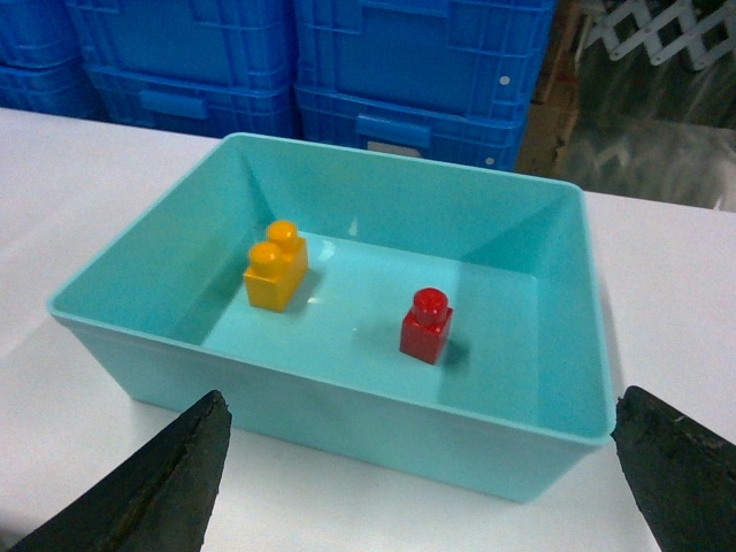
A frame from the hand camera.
**Question:** what in-plane offset gets the end effector aligned with the turquoise blue box at (514,403) in the wrist cam view
No need to be exact. Say it as you would aloud.
**Answer:** Right by four inches / down by seven inches.

**Question:** How far is the red block at (426,328) laterally from where the fingertips are? No need to be exact. Say it as you would aloud.
**Answer:** Right by one inch.

**Question:** How far must you still advance to be level with the red block at (426,328)? No need to be exact. Say it as you would aloud.
**Answer:** Eight inches.

**Question:** In gripper-forward terms, how far away is the turquoise blue box at (514,403) from the tips? No need to be exact. Say it as you would aloud.
**Answer:** Seven inches.

